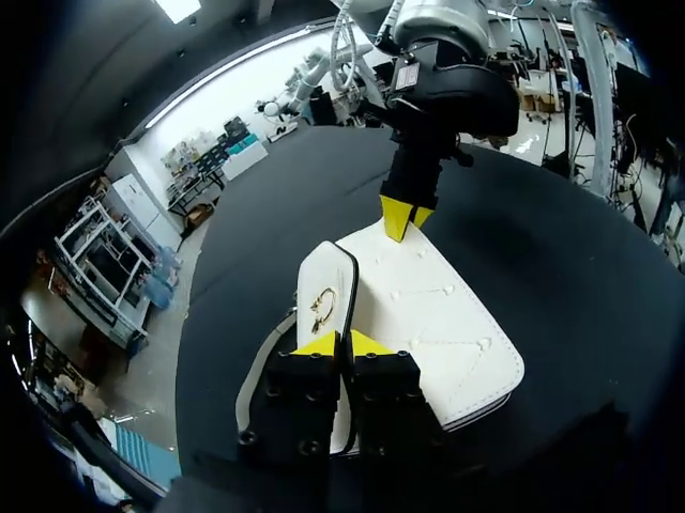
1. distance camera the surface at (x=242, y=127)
408.5 cm
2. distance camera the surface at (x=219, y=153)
413.4 cm
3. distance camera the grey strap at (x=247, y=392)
20.6 cm
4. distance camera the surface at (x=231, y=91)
373.7 cm
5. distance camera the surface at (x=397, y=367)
7.7 cm
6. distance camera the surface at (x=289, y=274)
33.4 cm
